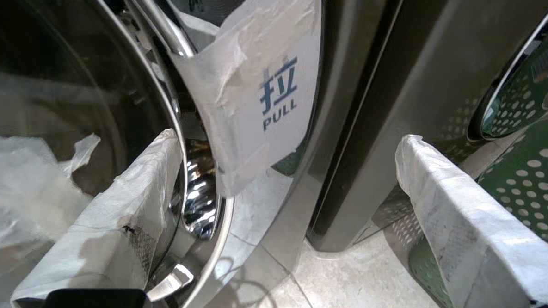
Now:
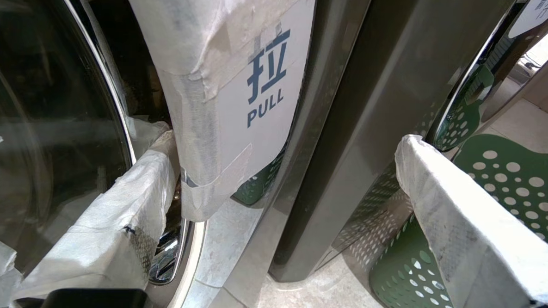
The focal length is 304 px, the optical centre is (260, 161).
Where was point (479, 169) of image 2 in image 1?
[547, 156]
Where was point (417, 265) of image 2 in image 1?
hidden
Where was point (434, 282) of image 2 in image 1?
hidden
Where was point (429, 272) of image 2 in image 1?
hidden
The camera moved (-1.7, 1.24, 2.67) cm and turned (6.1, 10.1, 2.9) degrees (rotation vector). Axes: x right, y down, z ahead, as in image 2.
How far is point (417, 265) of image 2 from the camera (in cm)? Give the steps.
Match in image 1: hidden, so can't triangulate
Estimated depth ≈ 40.8 cm
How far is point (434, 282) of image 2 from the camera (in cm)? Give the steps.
Match in image 1: hidden, so can't triangulate
Estimated depth ≈ 40.3 cm
